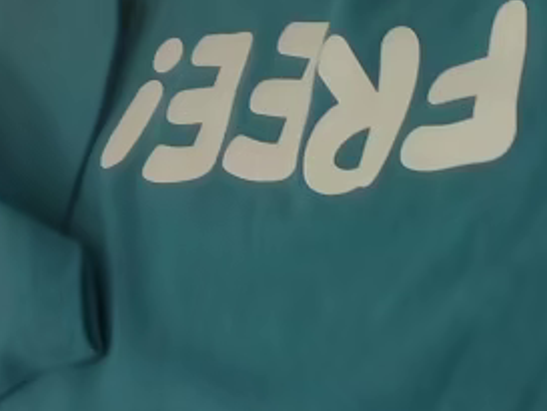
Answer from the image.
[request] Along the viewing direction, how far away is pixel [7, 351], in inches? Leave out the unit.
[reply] 16.1
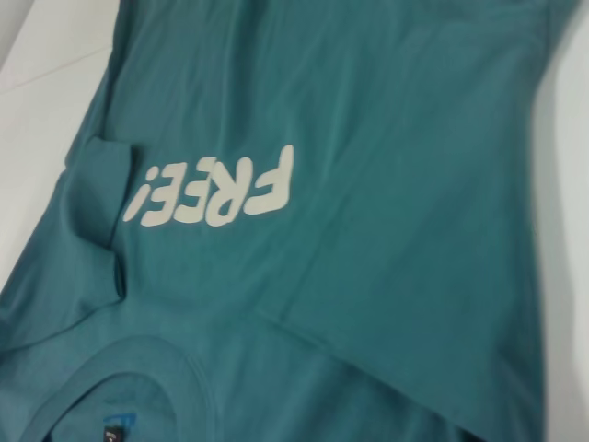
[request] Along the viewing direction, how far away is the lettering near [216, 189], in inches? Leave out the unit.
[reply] 15.6
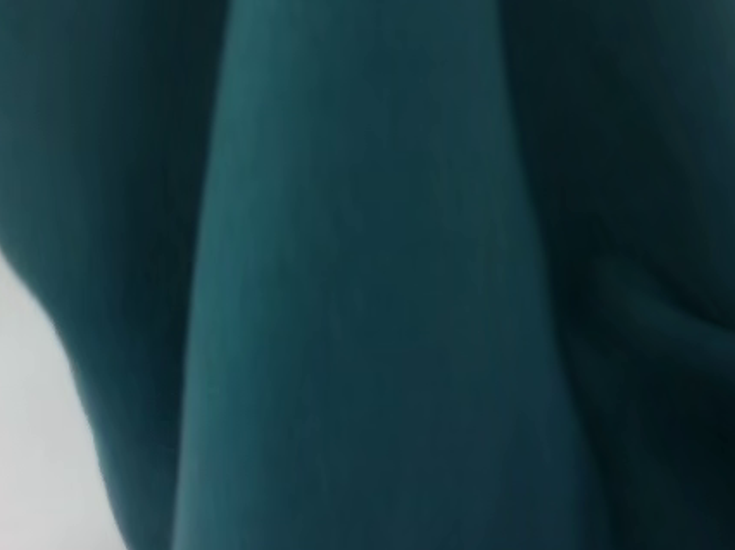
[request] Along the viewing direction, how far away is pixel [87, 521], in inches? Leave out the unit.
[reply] 12.3
